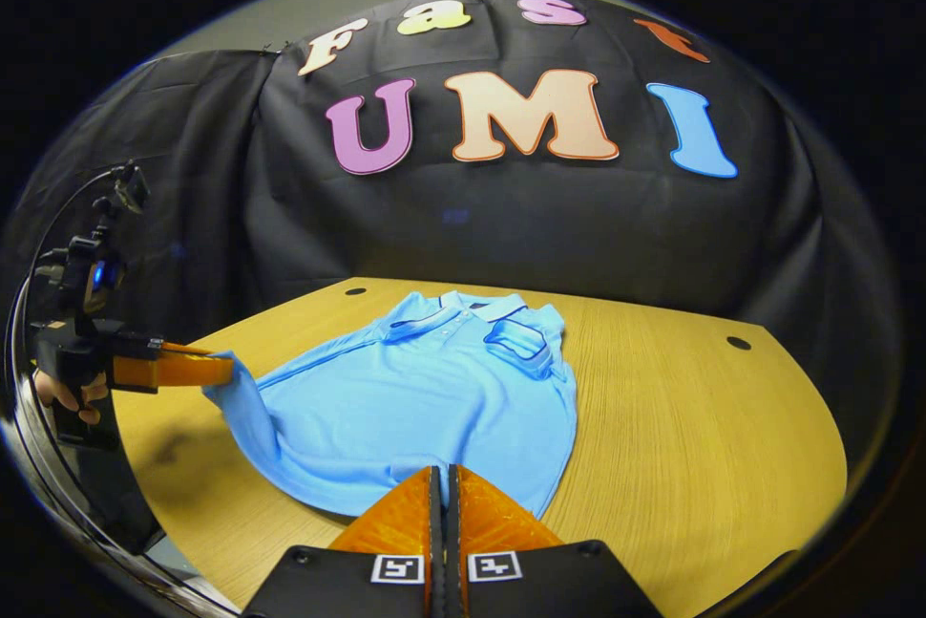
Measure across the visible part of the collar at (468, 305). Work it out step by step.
Real size ≈ 15.9 cm
Edge pixels: (440, 304), (521, 308)
Size in pixels = √((521 − 440)² + (308 − 304)²) = 81 px
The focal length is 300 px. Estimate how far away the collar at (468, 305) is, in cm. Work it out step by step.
Distance from the camera = focal length × real size ÷ size in pixels = 300 × 15.9 ÷ 81 = 58.9 cm
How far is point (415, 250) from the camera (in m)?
0.774
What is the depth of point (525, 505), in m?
0.190
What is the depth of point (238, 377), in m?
0.233
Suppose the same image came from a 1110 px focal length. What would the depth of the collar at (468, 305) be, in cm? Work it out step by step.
Distance from the camera = focal length × real size ÷ size in pixels = 1110 × 15.9 ÷ 81 = 217.9 cm
